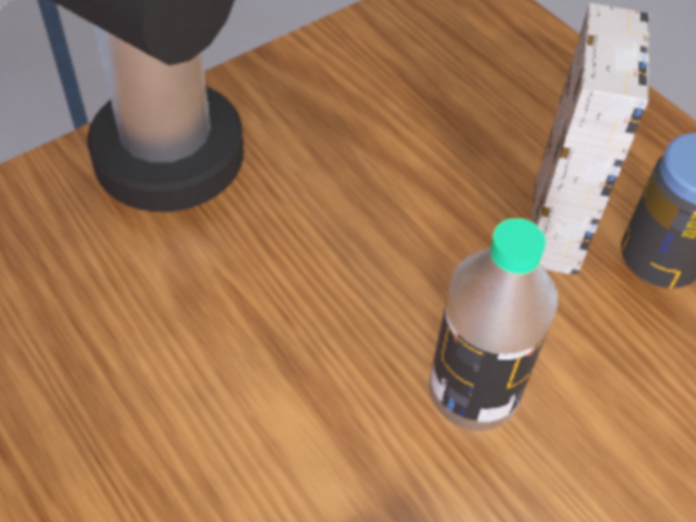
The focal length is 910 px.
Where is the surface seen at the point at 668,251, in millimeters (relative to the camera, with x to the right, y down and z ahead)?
(241, -8, 678)

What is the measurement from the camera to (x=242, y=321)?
2.260 feet

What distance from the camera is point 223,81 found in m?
0.840

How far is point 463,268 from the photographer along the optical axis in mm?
557

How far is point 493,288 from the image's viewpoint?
0.531 metres

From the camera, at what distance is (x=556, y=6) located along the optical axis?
2.076 metres

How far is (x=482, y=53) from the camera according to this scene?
87.5 centimetres

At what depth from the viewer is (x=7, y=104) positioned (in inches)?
72.08

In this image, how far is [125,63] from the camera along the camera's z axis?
64.8 centimetres

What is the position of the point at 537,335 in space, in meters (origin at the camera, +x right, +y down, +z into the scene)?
(0.114, 0.045, 0.549)
